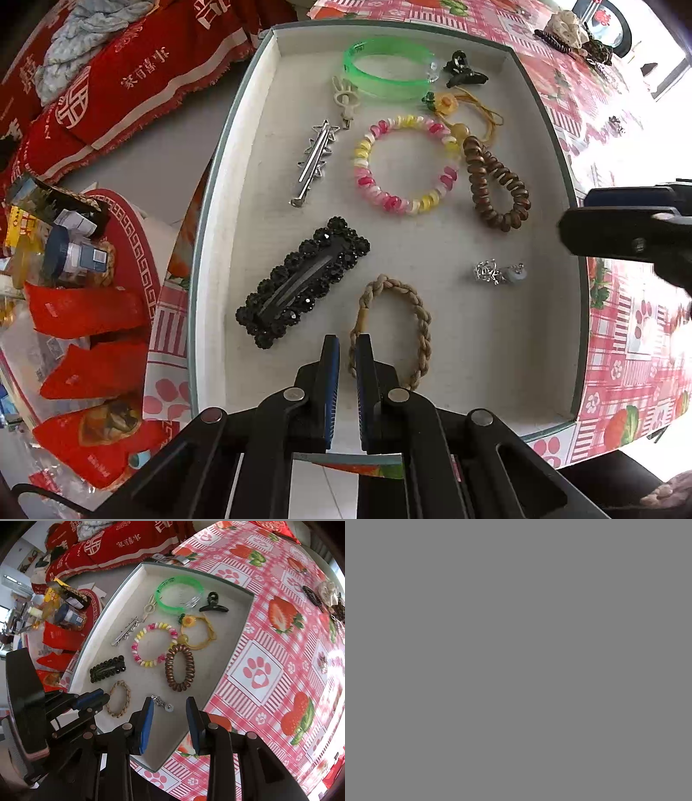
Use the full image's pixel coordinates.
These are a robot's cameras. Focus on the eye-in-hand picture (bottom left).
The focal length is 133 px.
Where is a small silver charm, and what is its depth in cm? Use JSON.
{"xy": [160, 702], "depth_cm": 18.1}
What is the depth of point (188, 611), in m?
0.182
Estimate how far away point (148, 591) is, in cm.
21.2
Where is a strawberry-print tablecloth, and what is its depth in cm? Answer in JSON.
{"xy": [269, 661], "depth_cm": 15.5}
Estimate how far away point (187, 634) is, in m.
0.184
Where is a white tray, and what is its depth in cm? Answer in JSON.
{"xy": [225, 639], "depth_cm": 16.9}
